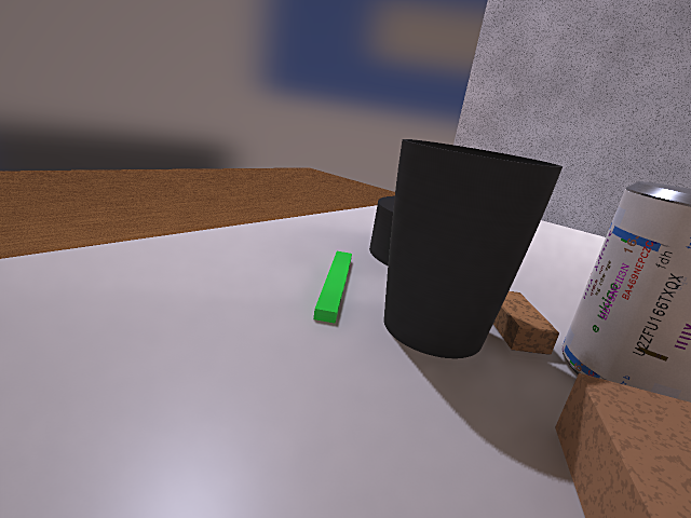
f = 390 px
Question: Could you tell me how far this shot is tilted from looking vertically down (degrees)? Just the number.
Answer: 70

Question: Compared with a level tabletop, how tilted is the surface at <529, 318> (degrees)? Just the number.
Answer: 0

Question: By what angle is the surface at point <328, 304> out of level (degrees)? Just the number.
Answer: 1

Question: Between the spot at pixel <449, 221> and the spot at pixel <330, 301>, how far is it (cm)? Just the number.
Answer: 9.6

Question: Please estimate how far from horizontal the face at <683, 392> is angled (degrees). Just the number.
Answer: 90

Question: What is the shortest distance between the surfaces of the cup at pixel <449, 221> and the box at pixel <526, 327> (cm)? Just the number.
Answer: 1.3

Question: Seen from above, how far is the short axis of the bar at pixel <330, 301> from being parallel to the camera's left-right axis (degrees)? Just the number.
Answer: 3

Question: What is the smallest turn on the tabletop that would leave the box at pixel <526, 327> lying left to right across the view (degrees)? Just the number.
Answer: 90

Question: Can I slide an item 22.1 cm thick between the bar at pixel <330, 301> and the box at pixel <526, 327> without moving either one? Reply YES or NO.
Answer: NO.

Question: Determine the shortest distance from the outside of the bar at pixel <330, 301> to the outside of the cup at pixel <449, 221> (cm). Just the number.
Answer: 2.9

